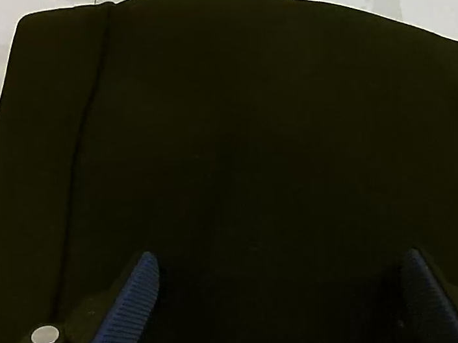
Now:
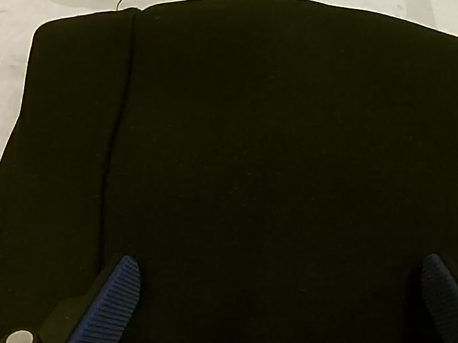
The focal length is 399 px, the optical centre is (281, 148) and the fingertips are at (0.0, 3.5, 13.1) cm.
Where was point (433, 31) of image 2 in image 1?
[397, 23]
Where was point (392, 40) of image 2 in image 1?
[351, 29]
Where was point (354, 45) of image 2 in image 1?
[315, 33]
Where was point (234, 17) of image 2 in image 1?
[206, 9]
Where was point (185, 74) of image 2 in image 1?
[155, 61]
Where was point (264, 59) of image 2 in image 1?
[228, 47]
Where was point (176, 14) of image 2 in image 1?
[150, 7]
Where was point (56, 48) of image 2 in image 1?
[35, 39]
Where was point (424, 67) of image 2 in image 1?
[382, 55]
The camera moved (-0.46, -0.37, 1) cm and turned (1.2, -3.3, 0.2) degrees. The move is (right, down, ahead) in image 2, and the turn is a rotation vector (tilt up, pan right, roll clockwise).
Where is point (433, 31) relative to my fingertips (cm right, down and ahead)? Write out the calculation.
Match in image 1: (397, 23)
Lens distortion: too large to triangulate
Estimated depth ~ 17.0 cm
Right of the camera ~ 7.1 cm
Down from the camera ~ -5.5 cm
From the fingertips = (right, down, depth) - fingertips = (7.1, -5.5, 17.0) - (0.0, 3.5, 13.1) = (7.1, -9.0, 3.9) cm
Would the fingertips close on that exact spot? no
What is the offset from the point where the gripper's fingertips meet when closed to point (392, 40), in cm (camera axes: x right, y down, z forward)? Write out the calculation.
Match in image 1: (351, 29)
Lens distortion: too large to triangulate
Estimated depth ~ 15.8 cm
Right of the camera ~ 4.6 cm
Down from the camera ~ -4.5 cm
From the fingertips = (right, down, depth) - fingertips = (4.6, -4.5, 15.8) - (0.0, 3.5, 13.1) = (4.6, -8.0, 2.7) cm
Would the fingertips close on that exact spot? no
